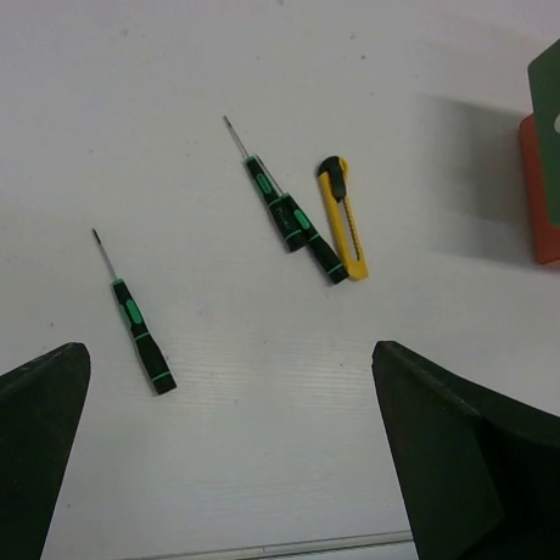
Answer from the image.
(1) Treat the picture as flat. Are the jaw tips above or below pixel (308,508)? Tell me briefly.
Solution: The jaw tips appear above pixel (308,508) in the picture.
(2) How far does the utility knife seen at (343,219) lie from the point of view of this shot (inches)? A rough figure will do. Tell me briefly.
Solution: 18 in from the camera.
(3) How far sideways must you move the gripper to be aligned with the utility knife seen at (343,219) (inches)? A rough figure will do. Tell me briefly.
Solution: Close to 4 in to the right.
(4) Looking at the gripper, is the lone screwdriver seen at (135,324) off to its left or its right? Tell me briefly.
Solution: Left.
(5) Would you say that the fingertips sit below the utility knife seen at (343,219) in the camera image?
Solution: Yes.
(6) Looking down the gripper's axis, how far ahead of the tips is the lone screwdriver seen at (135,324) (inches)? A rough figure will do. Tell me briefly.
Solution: Roughly 5 in.
